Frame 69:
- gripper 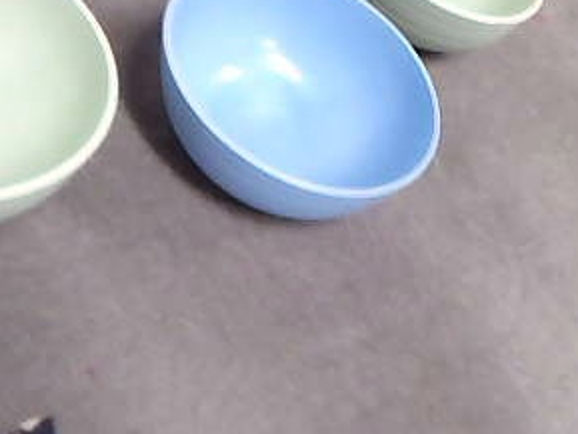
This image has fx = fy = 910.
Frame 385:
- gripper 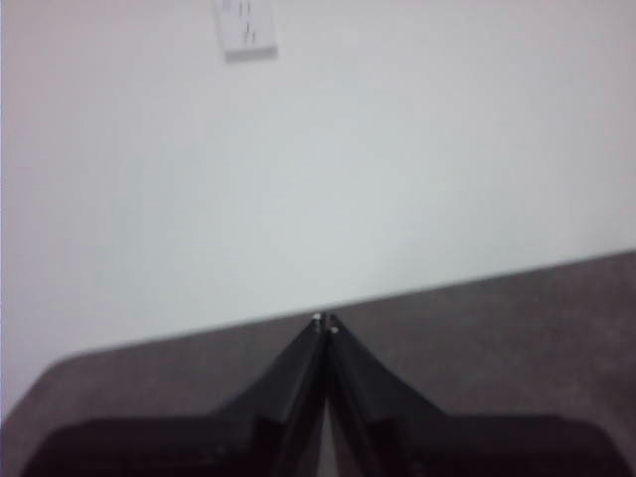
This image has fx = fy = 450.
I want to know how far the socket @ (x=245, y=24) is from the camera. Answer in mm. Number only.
731

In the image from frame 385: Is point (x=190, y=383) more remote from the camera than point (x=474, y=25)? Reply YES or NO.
NO

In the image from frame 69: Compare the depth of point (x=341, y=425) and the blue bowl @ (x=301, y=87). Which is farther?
blue bowl @ (x=301, y=87)

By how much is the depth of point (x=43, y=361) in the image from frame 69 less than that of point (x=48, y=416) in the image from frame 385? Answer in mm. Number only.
283

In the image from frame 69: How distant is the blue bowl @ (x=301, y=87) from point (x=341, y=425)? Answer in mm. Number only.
186

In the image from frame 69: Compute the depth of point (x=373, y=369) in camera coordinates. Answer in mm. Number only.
413

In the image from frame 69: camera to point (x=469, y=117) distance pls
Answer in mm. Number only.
546

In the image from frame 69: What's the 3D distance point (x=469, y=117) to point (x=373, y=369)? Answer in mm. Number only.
199

